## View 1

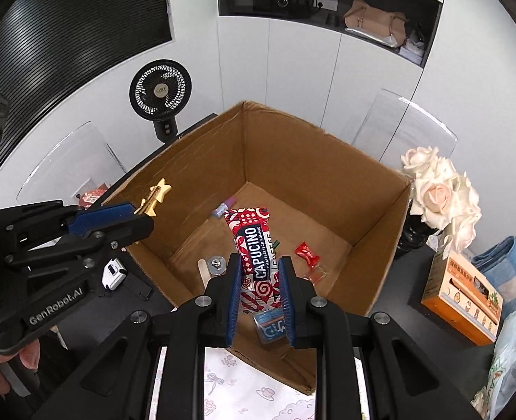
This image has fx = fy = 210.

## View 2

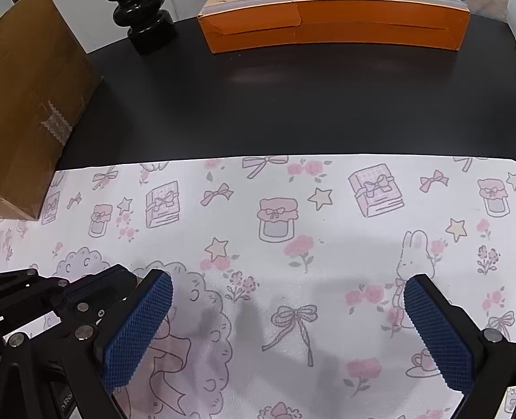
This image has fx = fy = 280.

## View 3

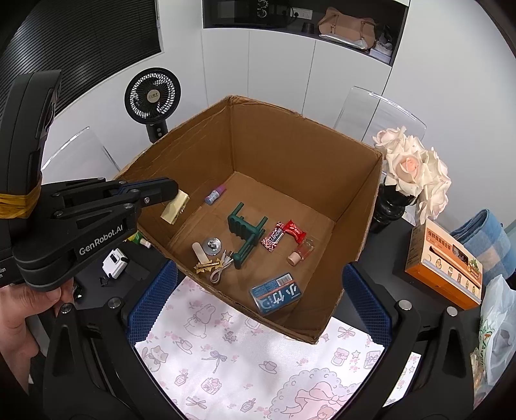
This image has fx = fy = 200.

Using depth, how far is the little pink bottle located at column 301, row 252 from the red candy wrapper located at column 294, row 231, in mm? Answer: around 46 mm
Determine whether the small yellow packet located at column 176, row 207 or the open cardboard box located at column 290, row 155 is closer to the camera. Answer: the small yellow packet
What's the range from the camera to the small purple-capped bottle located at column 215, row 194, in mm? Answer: around 431 mm
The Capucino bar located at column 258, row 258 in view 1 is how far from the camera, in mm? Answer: around 120 mm
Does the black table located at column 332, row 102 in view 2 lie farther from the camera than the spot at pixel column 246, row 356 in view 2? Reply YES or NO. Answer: YES
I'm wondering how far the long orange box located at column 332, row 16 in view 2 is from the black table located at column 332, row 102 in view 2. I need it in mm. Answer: around 117 mm
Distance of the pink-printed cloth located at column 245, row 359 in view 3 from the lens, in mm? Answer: around 275 mm
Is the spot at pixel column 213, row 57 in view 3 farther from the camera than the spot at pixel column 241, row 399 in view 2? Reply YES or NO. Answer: YES
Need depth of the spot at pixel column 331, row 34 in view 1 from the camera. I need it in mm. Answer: around 722 mm
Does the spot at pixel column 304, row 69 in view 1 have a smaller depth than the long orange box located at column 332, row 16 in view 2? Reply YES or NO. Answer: NO
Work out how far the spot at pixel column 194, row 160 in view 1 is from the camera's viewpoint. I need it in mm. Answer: around 310 mm
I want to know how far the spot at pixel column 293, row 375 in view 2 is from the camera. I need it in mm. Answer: around 164 mm
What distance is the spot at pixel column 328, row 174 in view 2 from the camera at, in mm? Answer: around 220 mm
